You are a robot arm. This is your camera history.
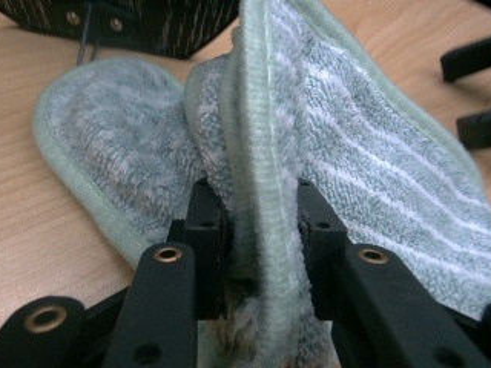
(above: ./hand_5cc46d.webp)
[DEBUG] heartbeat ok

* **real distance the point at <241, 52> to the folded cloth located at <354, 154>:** 7.7 cm.
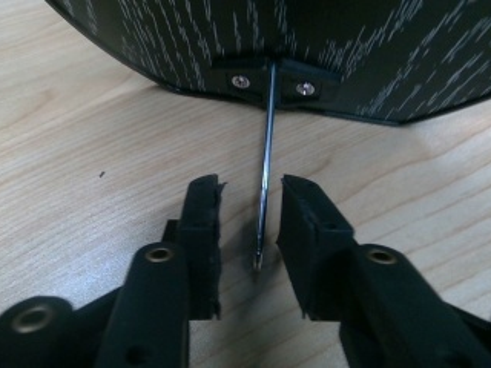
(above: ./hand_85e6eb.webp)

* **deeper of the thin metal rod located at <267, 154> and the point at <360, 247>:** The thin metal rod located at <267, 154>.
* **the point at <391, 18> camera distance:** 9.3 cm.
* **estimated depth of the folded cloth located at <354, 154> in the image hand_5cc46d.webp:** 14.6 cm.
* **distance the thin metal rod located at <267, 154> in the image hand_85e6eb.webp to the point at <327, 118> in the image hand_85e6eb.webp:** 3.6 cm.
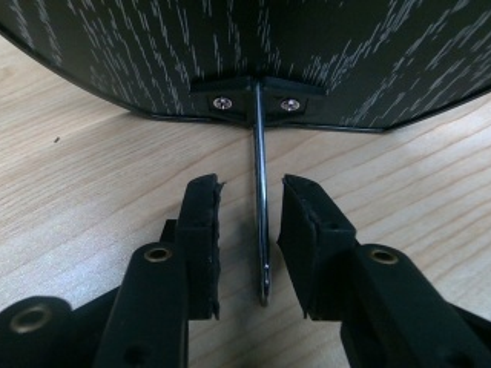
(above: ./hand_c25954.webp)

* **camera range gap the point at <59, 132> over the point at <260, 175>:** 2.9 cm.
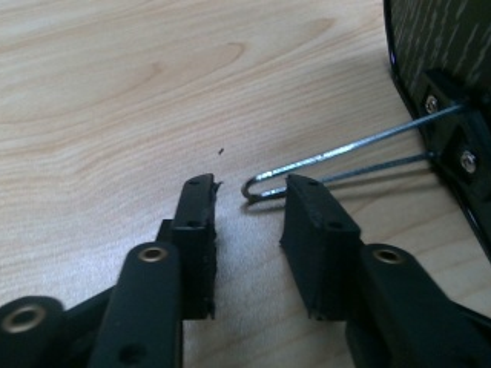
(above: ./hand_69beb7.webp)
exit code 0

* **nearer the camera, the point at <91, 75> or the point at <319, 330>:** The point at <319, 330>.
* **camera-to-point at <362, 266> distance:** 6.9 cm.
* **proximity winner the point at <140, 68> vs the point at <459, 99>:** The point at <459, 99>.
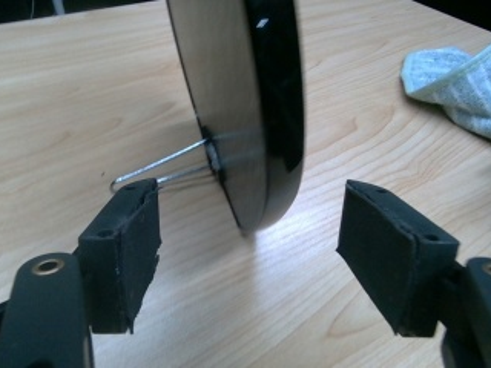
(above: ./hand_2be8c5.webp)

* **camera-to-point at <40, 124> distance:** 25.4 cm.
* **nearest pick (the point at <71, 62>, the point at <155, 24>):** The point at <71, 62>.
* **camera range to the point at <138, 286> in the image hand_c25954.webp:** 6.0 cm.
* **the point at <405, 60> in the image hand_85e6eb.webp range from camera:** 10.7 cm.
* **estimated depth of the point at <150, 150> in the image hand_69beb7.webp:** 12.6 cm.
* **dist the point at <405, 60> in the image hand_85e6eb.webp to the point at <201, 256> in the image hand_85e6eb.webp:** 8.7 cm.
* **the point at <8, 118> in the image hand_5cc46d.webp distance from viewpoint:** 14.8 cm.
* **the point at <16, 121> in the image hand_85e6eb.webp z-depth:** 13.9 cm.
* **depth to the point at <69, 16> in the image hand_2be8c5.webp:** 39.2 cm.
